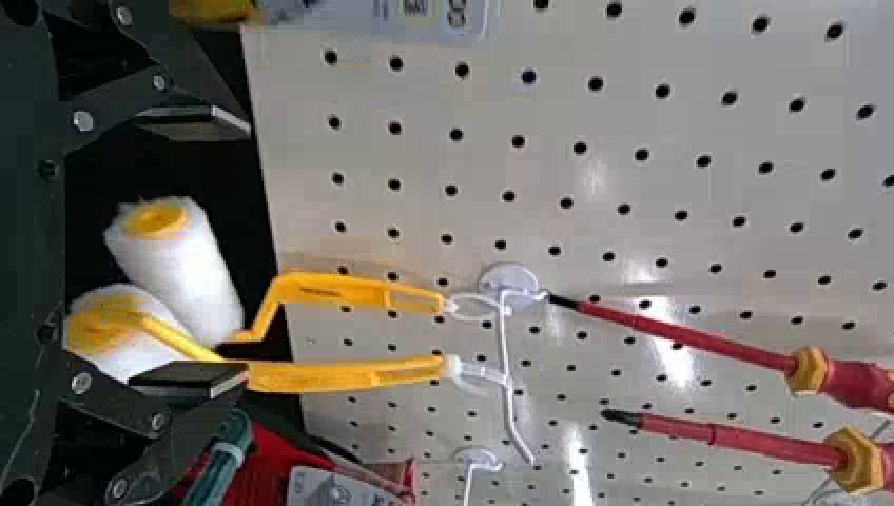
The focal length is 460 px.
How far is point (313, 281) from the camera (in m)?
0.246
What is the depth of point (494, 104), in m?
0.208
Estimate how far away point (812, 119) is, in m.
0.200
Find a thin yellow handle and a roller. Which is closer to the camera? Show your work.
Thin yellow handle: pixel (296, 287), depth ≈ 24.8 cm
Roller: pixel (159, 237), depth ≈ 21.1 cm
Comparison: 21.1 < 24.8
Answer: roller
